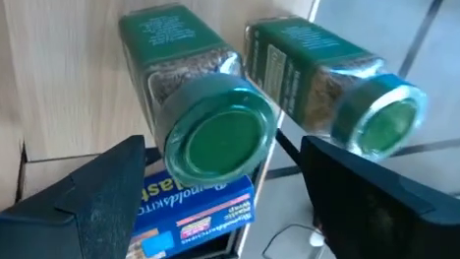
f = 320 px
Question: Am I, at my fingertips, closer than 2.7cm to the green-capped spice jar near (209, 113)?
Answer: yes

